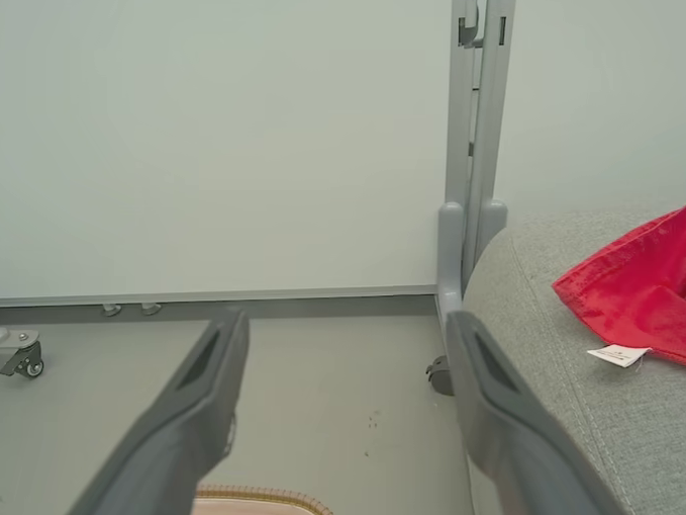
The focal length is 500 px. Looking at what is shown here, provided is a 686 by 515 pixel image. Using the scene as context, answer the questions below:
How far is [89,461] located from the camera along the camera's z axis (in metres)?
0.70

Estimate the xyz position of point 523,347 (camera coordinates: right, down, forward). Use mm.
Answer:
(145, 72, 398)

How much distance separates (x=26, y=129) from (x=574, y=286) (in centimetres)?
82.1

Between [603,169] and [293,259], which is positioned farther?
[293,259]

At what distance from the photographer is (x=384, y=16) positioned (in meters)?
0.68

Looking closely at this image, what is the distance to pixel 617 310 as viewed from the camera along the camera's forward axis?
0.35m

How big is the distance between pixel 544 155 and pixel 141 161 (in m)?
0.63

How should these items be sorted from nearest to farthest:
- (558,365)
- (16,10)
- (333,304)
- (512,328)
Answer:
1. (558,365)
2. (512,328)
3. (16,10)
4. (333,304)

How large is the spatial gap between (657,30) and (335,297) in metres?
0.66

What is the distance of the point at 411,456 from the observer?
66.8 cm

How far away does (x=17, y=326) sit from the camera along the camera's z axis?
39.49 inches

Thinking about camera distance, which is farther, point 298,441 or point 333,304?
point 333,304

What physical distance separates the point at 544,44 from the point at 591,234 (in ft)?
1.14

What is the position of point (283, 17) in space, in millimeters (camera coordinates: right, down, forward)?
(-81, -325, 686)

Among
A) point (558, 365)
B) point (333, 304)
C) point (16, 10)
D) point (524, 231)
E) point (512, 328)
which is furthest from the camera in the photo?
point (333, 304)

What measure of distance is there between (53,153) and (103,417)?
43.6 cm

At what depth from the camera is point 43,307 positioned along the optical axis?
3.430ft

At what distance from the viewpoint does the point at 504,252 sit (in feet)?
1.68

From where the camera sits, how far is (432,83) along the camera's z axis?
2.369ft

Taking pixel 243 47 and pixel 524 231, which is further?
pixel 243 47

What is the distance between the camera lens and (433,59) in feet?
2.32

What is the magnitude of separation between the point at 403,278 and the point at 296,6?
46.1 cm

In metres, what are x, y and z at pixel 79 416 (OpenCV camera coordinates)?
(-0.430, 0.259, 0.779)
